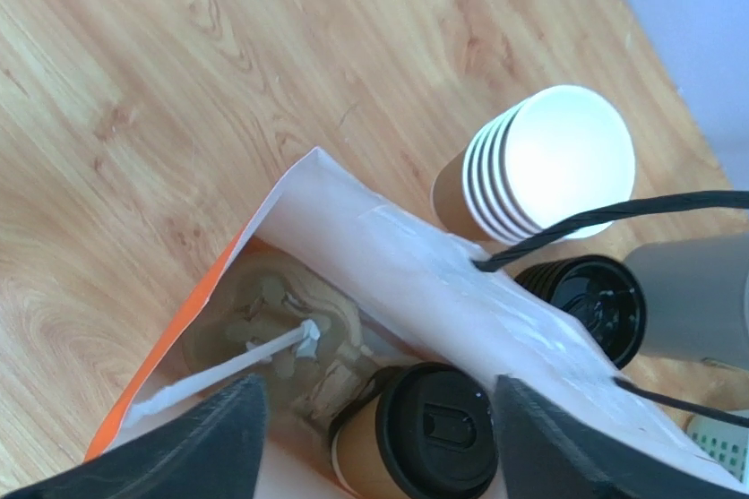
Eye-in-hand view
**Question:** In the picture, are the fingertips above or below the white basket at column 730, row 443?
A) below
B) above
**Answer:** B) above

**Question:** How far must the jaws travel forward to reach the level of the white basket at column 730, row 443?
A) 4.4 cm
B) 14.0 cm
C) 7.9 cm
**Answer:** B) 14.0 cm

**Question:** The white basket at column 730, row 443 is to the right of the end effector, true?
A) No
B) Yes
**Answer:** B) Yes

